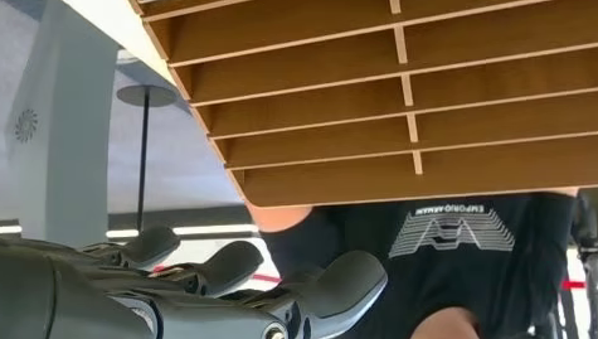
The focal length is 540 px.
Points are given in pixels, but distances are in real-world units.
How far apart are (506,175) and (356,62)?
102 mm

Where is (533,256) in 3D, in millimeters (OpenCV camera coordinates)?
(382, 143, 977)

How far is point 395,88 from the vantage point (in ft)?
0.842

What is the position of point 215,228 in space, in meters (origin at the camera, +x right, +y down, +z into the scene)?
(-0.989, 0.693, 6.335)

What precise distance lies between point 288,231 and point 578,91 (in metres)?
0.657

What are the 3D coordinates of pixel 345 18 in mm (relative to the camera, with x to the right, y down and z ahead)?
(18, -60, 217)

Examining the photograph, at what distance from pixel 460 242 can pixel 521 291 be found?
133 millimetres

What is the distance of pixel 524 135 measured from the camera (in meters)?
0.262

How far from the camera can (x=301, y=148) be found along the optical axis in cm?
28.5

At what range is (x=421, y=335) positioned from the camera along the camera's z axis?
0.906 m

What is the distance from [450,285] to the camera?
94.7 centimetres

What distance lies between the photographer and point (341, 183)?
0.998ft

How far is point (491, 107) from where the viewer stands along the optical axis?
0.872 feet

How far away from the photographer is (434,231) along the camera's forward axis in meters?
0.946

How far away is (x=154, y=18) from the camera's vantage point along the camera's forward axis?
0.697ft
